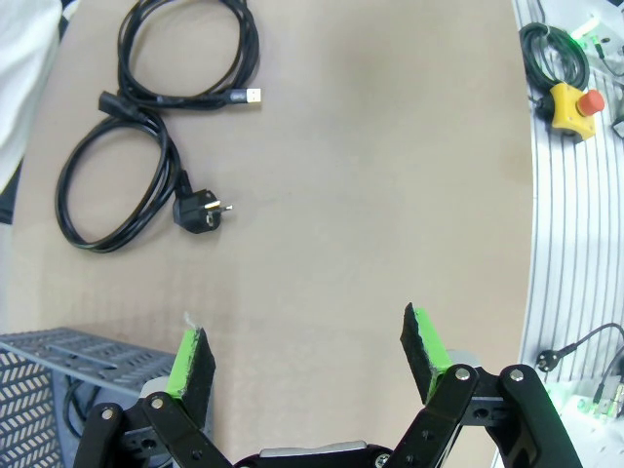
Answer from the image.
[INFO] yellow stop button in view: yes
